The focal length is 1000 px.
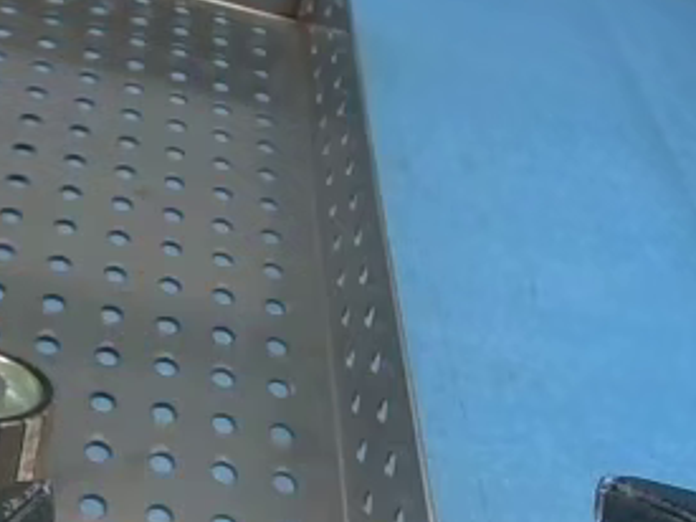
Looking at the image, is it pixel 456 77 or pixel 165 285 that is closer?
pixel 165 285

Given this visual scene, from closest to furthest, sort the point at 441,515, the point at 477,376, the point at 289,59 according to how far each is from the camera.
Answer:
the point at 441,515 → the point at 477,376 → the point at 289,59

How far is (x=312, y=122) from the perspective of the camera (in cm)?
38.1

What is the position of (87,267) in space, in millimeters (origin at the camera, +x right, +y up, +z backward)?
(-76, -2, -288)

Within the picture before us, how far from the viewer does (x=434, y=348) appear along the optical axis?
1.111 feet

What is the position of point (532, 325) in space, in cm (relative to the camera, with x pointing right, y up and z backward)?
(6.4, -2.4, -36.8)

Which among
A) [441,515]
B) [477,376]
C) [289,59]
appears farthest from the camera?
[289,59]

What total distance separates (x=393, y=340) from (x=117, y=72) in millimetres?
165

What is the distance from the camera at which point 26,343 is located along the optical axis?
0.837ft

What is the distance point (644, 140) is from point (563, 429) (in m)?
0.230

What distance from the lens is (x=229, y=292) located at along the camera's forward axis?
0.996 ft

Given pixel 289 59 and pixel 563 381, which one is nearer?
pixel 563 381

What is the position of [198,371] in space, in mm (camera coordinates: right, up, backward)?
(-42, -30, -273)

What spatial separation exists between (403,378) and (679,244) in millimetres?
237

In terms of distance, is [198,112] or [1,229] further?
[198,112]

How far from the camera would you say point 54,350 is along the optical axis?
0.856 feet

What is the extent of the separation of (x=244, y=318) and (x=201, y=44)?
149mm

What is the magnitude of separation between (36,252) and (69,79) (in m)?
0.093

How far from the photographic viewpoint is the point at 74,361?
0.258m

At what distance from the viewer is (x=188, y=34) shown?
0.406 metres

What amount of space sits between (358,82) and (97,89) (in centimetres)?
9.1

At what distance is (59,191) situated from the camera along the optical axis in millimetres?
309

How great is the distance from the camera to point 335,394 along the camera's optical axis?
282 mm
